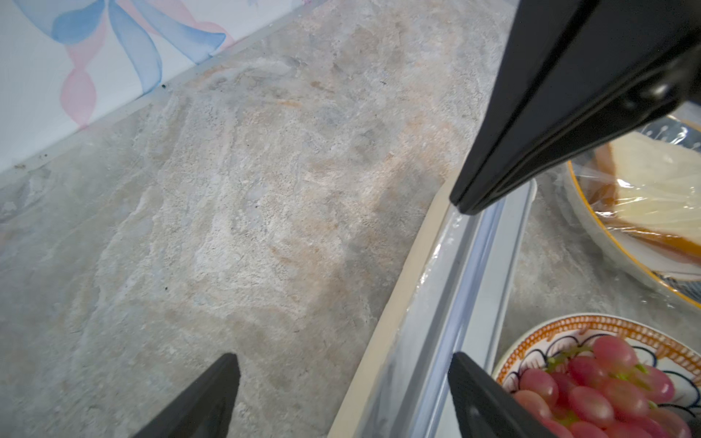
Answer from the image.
| the point at (77, 296) camera distance | 17.2cm |
| the bread plate seen at (603, 242) depth | 19.6cm |
| distant one of the point at (191, 423), the point at (361, 228) | the point at (361, 228) |
| range to the bare desk seen at (247, 189) | 21.8cm |
| the bare desk seen at (247, 189) to the point at (328, 296) dist | 11.4cm |
| the point at (403, 114) distance to camera | 27.5cm |
